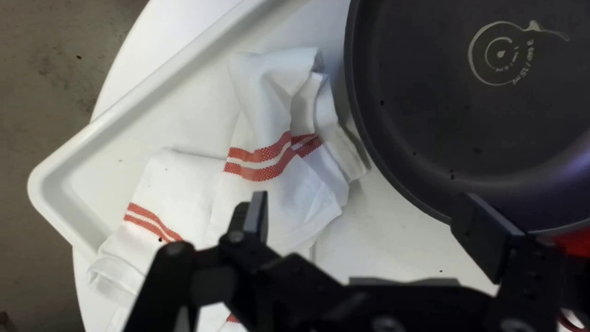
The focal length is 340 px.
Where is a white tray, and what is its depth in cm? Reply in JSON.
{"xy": [164, 115], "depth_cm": 33.0}
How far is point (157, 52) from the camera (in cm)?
32.2
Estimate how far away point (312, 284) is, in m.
0.087
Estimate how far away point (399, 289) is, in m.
0.095
